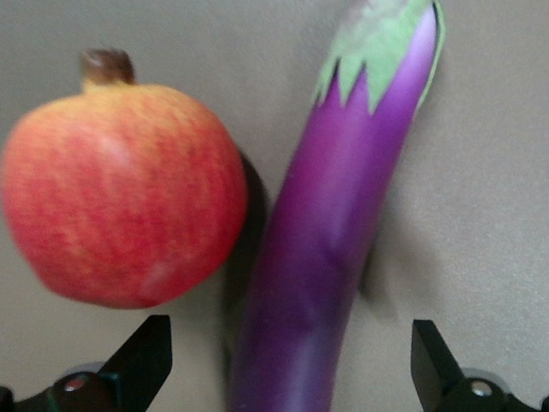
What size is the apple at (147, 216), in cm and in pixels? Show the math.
Actual span ≈ 6.8 cm
Edge pixels: (35, 110), (208, 275)
Span in pixels = √((208 − 35)² + (275 − 110)²) = 239 px
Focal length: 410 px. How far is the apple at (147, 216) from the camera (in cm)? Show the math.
Depth = focal length × actual span ÷ span in pixels = 410 × 6.8 ÷ 239 = 11.7 cm
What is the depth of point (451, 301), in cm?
16.4
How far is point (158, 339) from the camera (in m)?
0.140
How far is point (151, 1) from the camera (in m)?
0.171
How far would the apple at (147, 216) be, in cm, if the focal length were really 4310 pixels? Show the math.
Depth = focal length × actual span ÷ span in pixels = 4310 × 6.8 ÷ 239 = 122.6 cm
